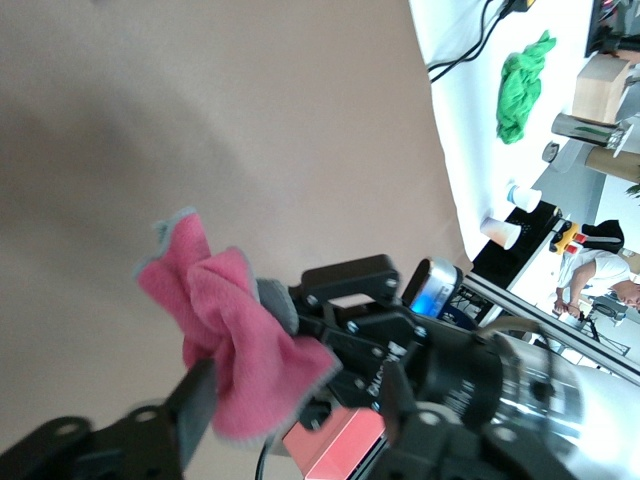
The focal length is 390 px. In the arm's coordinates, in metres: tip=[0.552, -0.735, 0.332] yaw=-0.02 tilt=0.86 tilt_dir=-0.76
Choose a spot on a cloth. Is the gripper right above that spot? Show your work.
Cloth: pixel (235, 341)
Spot straight below the gripper: (245, 333)
Gap right in the image ~ -0.005 m
Gap up in the image ~ -0.004 m
Image right, in the arm's axes = (cos(yaw), sin(yaw)) = (cos(-0.02), sin(-0.02)) = (1.000, -0.020)
Image up, in the arm's axes = (-sin(yaw), cos(yaw)) = (0.020, 1.000)
Move = gap right * image right + gap up * image up = -0.005 * (1.000, -0.020) + (-0.004) * (0.020, 1.000) = (-0.005, -0.004) m
Goal = tip + move = (0.552, -0.735) + (-0.005, -0.004) = (0.547, -0.739) m
Length of the move = sqrt((-0.005)**2 + (-0.004)**2) = 0.006 m
Lined up (within 0.02 m)? 0.006 < 0.02, so yes
